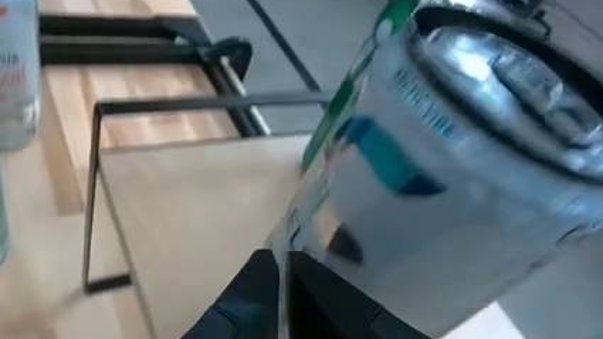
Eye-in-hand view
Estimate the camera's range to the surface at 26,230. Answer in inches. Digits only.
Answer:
13.5
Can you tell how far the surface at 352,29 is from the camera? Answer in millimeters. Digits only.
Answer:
2790
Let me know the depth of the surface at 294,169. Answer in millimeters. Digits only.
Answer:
290
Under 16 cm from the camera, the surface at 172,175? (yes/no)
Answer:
No.
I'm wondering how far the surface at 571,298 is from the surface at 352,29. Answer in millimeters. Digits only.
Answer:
1769
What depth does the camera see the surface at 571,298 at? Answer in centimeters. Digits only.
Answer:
189.7
